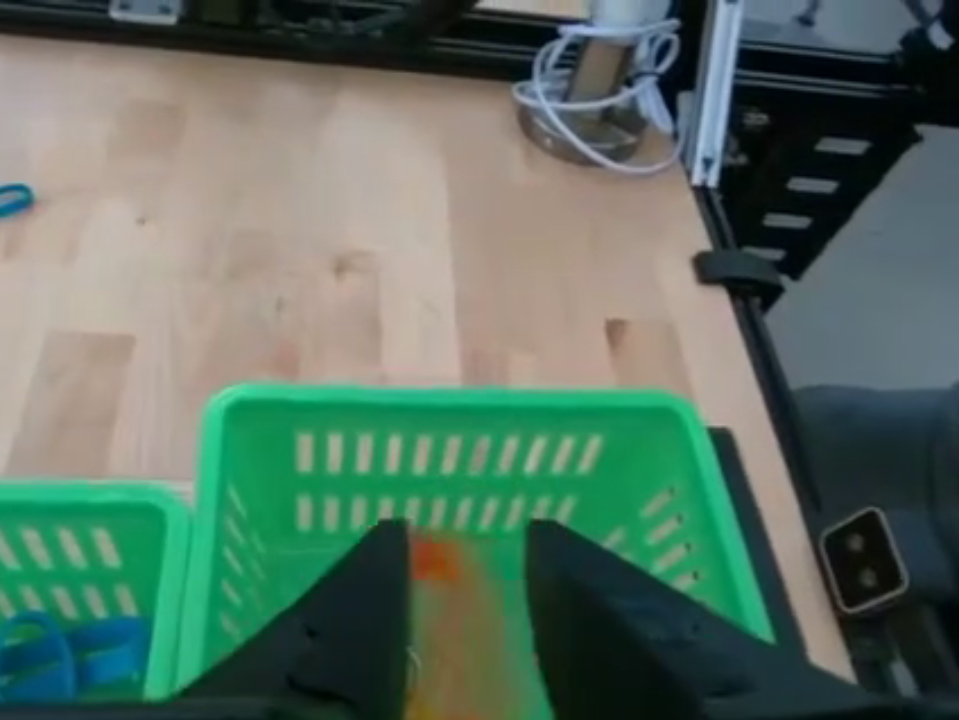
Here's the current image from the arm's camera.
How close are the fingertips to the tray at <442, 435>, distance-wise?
The tray at <442, 435> lies roughly 0.065 meters from the fingertips.
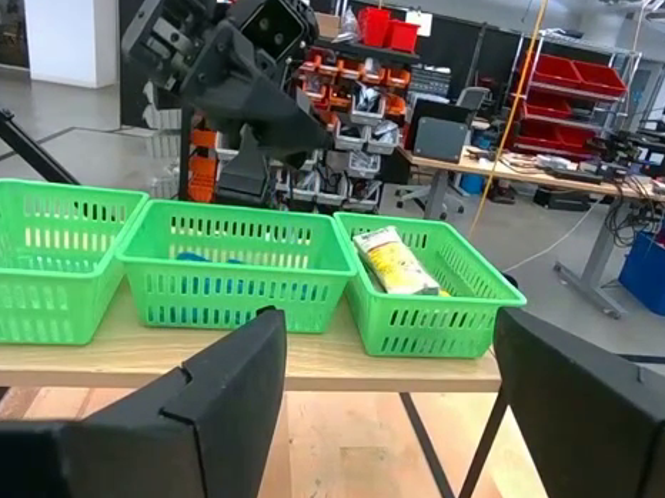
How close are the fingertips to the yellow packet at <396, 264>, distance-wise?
The yellow packet at <396, 264> lies roughly 0.235 meters from the fingertips.
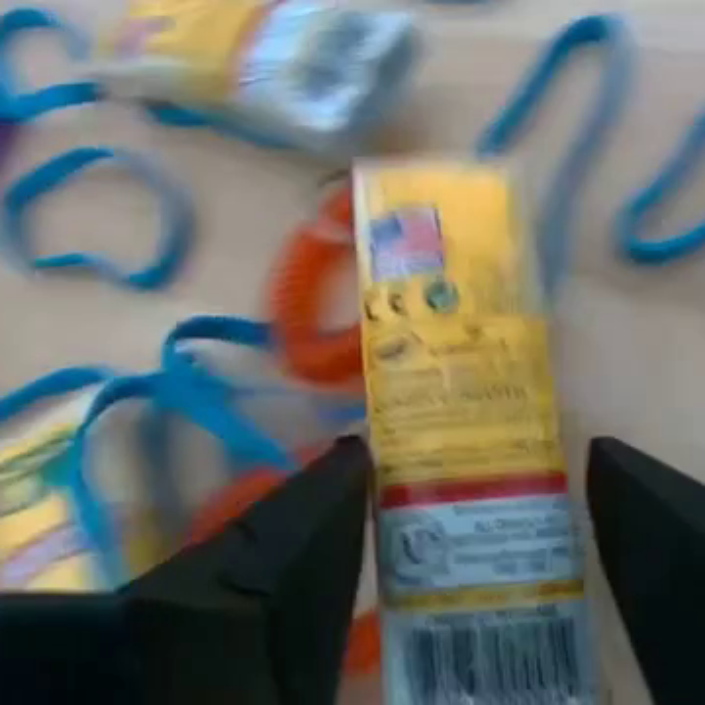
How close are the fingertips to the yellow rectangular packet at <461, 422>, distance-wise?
The yellow rectangular packet at <461, 422> lies roughly 0.013 meters from the fingertips.
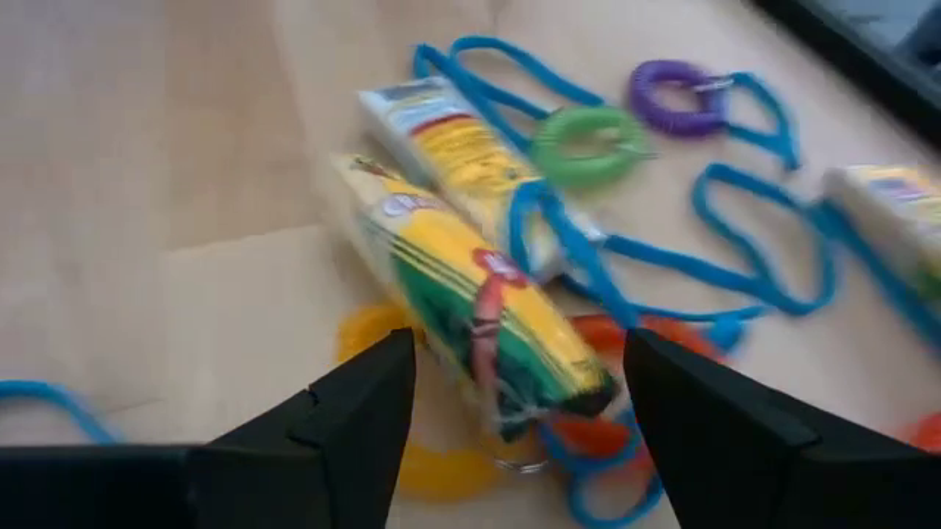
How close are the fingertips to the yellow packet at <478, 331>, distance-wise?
The yellow packet at <478, 331> lies roughly 0.012 meters from the fingertips.
